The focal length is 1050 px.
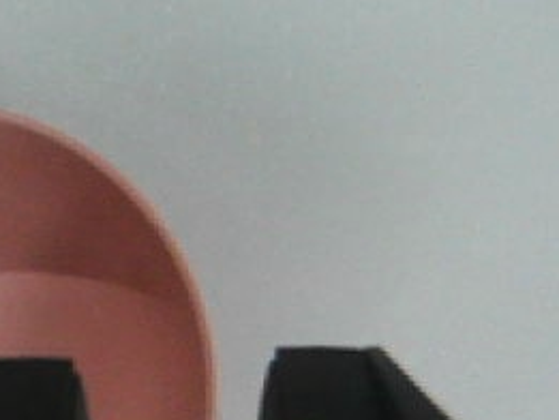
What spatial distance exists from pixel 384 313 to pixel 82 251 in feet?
0.281

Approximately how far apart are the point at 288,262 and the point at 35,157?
0.085m

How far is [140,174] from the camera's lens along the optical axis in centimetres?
29.0

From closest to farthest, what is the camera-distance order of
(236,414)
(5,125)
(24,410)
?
(24,410)
(5,125)
(236,414)

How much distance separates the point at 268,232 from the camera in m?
0.295

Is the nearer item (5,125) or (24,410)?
(24,410)

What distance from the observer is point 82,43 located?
0.291 m

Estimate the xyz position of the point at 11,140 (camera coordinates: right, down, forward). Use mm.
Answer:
(-61, -16, 235)

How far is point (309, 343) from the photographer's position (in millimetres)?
292

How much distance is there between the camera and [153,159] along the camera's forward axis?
291mm

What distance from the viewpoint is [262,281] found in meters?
0.294

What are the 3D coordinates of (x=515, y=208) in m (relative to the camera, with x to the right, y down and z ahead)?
(0.064, -0.001, 0.303)

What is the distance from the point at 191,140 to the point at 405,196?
0.061 meters

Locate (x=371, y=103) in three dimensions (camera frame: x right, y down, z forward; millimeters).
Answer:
(26, -30, 301)

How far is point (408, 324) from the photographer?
297 millimetres

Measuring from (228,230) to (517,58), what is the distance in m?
0.095

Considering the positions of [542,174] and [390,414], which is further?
[542,174]

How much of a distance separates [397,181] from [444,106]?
0.025 meters

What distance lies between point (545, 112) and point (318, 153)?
0.064m

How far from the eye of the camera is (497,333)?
29.9cm

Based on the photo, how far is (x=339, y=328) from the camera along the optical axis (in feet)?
0.968

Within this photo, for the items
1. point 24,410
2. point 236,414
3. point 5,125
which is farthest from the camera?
point 236,414

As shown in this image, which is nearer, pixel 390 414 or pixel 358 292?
pixel 390 414
